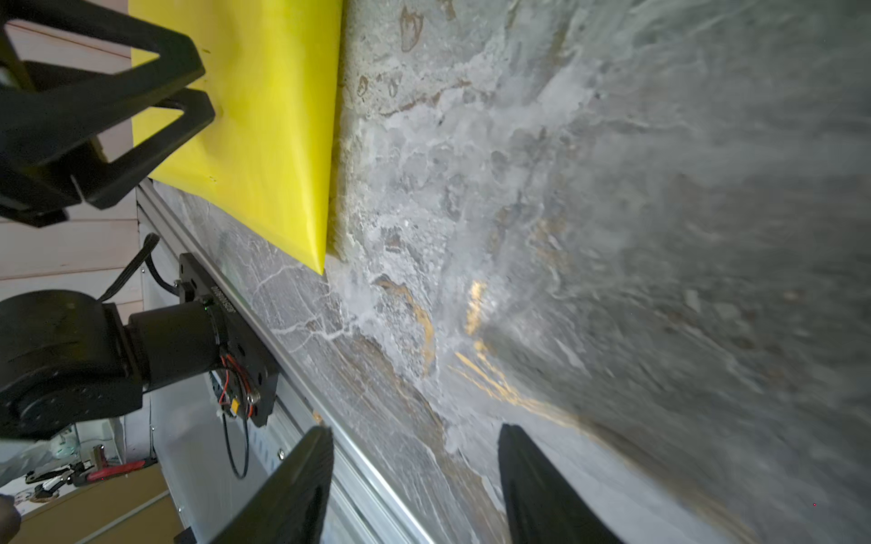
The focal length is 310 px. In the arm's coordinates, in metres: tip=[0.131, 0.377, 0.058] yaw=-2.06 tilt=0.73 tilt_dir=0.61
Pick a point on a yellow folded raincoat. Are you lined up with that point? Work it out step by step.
Yellow folded raincoat: at (263, 118)
Spot straight below the gripper: (491, 382)
Error right in the picture ≈ -0.127 m
Error up in the picture ≈ 0.116 m
Picture right, in the arm's axes = (cos(yaw), sin(yaw)) = (cos(-2.06), sin(-2.06)) = (-0.470, -0.883)
Picture up, in the arm's axes = (-sin(yaw), cos(yaw)) = (0.883, -0.470)
Move = error right · picture right + error up · picture up = -0.127 · (-0.470, -0.883) + 0.116 · (0.883, -0.470) = (0.162, 0.058) m
New position = tip + move = (0.131, 0.377) + (0.162, 0.058) = (0.293, 0.435) m
Distance to move = √(0.162² + 0.058²) = 0.172 m
Lined up (within 0.02 m)? 0.172 ≥ 0.02, so no
